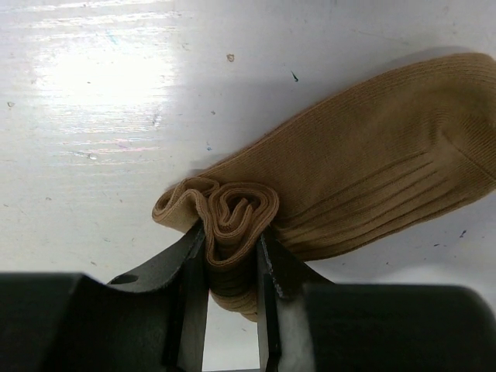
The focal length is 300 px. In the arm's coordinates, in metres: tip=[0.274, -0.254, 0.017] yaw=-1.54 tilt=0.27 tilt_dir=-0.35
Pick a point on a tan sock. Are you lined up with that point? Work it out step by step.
Tan sock: at (393, 153)
Going straight down, the gripper lands at: (234, 224)
Error right in the picture ~ 0.070 m
Error up in the picture ~ 0.038 m
Picture right, in the arm's axes = (cos(yaw), sin(yaw)) = (cos(-1.54), sin(-1.54)) = (0.031, -1.000)
Picture up, in the arm's axes = (-sin(yaw), cos(yaw)) = (1.000, 0.031)
Move = error right * picture right + error up * picture up = 0.070 * (0.031, -1.000) + 0.038 * (1.000, 0.031) = (0.040, -0.069) m
Goal = tip + move = (0.274, -0.254) + (0.040, -0.069) = (0.314, -0.323) m
Distance to move = sqrt(0.040**2 + (-0.069)**2) = 0.080 m
Lined up (within 0.02 m)? 0.080 >= 0.02, so no
